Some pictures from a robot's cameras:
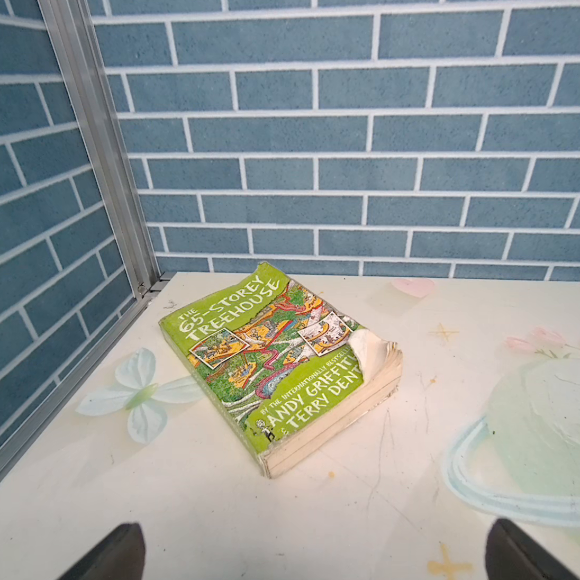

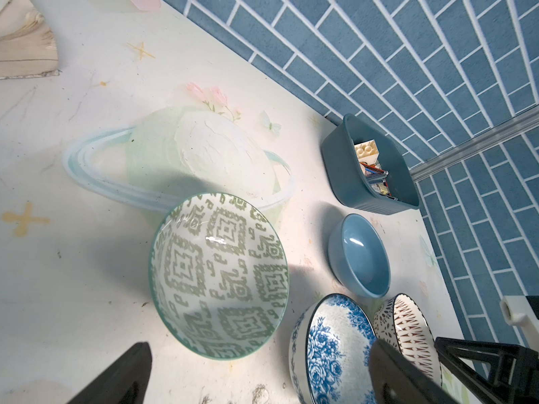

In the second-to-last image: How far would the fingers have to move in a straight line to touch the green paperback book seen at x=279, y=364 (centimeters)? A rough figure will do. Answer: Measured at the fingertips, my distance to the green paperback book seen at x=279, y=364 is 19 centimeters.
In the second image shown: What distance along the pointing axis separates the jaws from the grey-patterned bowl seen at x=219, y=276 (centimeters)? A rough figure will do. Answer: In the gripper's forward direction, the gap from the tips to the grey-patterned bowl seen at x=219, y=276 measures 9 centimeters.
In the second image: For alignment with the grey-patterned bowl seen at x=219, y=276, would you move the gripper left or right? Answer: With the gripper as reference, the grey-patterned bowl seen at x=219, y=276 sits to the left.
